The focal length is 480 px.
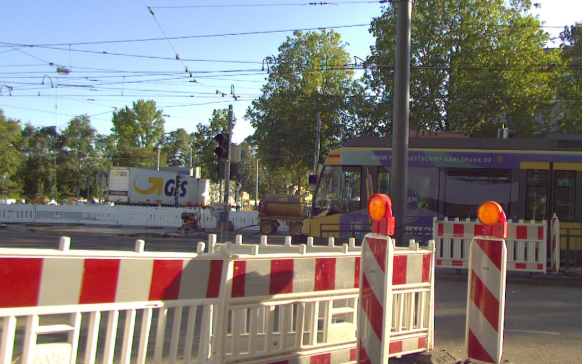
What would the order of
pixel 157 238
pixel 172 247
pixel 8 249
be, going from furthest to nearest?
pixel 157 238
pixel 172 247
pixel 8 249

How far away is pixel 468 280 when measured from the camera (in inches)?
162

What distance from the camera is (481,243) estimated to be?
13.2 feet

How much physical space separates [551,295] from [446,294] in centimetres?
180

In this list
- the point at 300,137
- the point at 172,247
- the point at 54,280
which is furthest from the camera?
the point at 300,137

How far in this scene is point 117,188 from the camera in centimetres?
4019

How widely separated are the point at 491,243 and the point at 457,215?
8604 millimetres

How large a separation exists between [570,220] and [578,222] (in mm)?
218

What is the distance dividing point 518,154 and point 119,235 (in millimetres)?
14646

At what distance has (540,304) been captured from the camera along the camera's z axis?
6.99 meters

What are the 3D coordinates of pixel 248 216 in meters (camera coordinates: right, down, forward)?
(-2.18, 1.76, 25.24)

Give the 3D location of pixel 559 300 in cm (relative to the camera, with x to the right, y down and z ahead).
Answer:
(423, 179, 727)

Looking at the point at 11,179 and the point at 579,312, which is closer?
the point at 579,312

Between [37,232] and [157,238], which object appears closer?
[157,238]

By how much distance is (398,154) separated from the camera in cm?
1034

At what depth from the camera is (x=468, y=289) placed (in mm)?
4095

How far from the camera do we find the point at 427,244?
9.93 metres

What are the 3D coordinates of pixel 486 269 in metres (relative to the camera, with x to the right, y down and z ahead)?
(1.68, 0.71, 4.00)

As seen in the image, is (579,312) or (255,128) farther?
(255,128)

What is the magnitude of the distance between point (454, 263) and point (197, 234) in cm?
1440

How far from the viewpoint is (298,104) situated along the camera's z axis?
147 feet

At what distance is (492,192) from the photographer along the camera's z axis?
12065mm

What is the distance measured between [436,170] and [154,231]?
13.2m
